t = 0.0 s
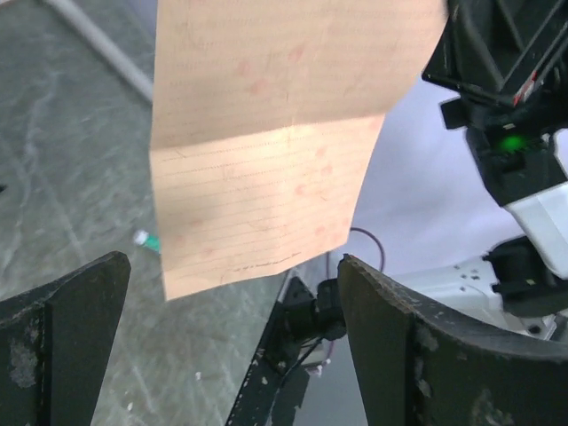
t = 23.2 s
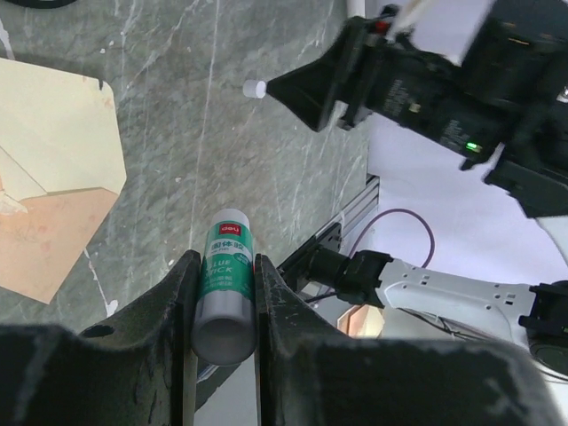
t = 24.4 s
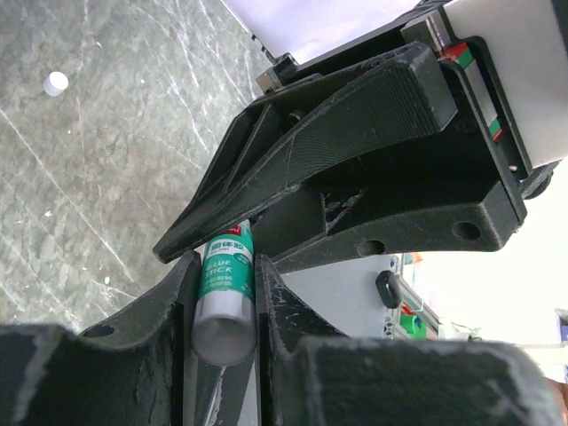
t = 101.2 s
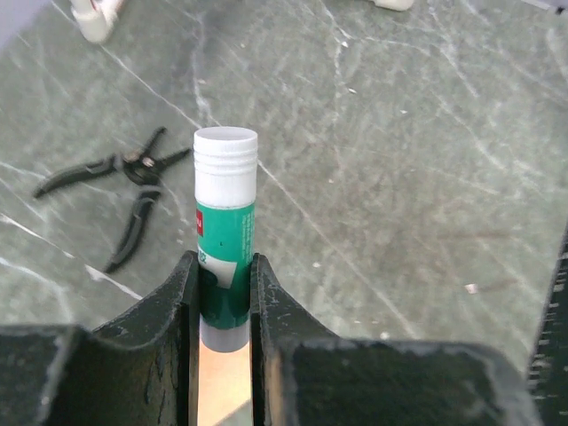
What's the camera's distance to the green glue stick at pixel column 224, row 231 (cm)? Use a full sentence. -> The green glue stick at pixel column 224, row 231 has a depth from the camera of 11.1 cm.
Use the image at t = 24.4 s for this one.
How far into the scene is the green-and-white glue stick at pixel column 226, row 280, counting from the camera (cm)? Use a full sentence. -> Along the camera's viewing axis, the green-and-white glue stick at pixel column 226, row 280 is 11.8 cm out.
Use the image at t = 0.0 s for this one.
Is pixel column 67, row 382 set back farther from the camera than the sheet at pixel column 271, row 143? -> No.
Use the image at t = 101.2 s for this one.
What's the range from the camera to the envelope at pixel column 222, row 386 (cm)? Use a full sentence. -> Measured from the camera, the envelope at pixel column 222, row 386 is 4.9 cm away.
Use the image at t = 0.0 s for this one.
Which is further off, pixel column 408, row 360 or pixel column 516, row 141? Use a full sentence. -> Of pixel column 408, row 360 and pixel column 516, row 141, the more remote from the camera is pixel column 516, row 141.
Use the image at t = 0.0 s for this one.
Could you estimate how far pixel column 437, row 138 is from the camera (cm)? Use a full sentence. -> Relative to the camera, pixel column 437, row 138 sits at a depth of 74.4 cm.
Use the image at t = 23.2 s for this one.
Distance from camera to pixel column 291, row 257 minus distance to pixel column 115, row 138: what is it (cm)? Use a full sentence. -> Compared with pixel column 115, row 138, pixel column 291, row 257 is farther from the lens by 32.7 cm.
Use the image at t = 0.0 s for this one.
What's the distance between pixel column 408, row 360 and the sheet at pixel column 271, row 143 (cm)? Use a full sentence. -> The actual distance between pixel column 408, row 360 and the sheet at pixel column 271, row 143 is close to 12.9 cm.
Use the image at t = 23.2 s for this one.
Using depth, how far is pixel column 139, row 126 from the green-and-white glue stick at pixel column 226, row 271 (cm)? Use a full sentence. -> The distance of pixel column 139, row 126 from the green-and-white glue stick at pixel column 226, row 271 is about 27.6 cm.
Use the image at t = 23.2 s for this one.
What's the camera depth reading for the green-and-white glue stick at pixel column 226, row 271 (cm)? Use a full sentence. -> Seen from the camera, the green-and-white glue stick at pixel column 226, row 271 lies at a depth of 11.8 cm.
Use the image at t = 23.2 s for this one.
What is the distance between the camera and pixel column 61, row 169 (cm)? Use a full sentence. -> The camera is separated from pixel column 61, row 169 by 29.4 cm.
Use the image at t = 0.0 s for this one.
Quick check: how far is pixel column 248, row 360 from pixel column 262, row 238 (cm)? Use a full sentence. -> Pixel column 248, row 360 and pixel column 262, row 238 are 43.3 cm apart.
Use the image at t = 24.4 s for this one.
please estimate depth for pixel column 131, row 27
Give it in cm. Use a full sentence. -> From the lens, pixel column 131, row 27 is about 50.3 cm away.
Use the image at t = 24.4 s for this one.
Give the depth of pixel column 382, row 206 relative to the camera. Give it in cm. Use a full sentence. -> As far as I can tell, pixel column 382, row 206 is 14.1 cm from the camera.
